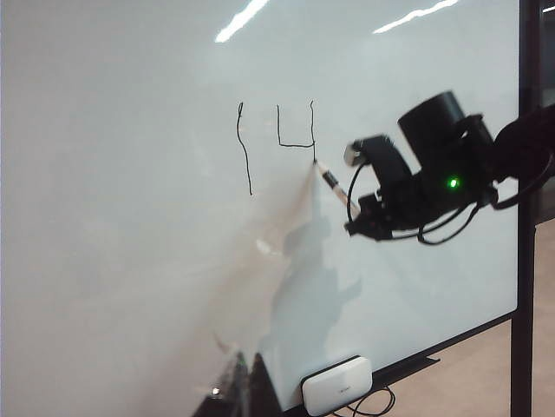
Operator: Guess how far the spot at column 12, row 360 is from the lens. (in mm)
Robot: That's 461 millimetres.
Operator: Quick one: depth of the spot at column 61, row 30? (in mm)
Robot: Its depth is about 435 millimetres.
Operator: How far does the camera sit from the spot at column 506, row 224? (in mm)
Robot: Approximately 826 millimetres.
Operator: Could you figure out which of the spot at column 497, row 164 and the spot at column 431, row 310 is farther away?
Robot: The spot at column 431, row 310 is deeper.
Operator: In this picture, how far from the camera is the spot at column 212, row 26? (in mm)
Robot: About 507 millimetres from the camera.
Operator: Need depth of the spot at column 539, row 353 from the camera. (in mm)
Robot: The camera is 1771 millimetres from the spot at column 539, row 353.
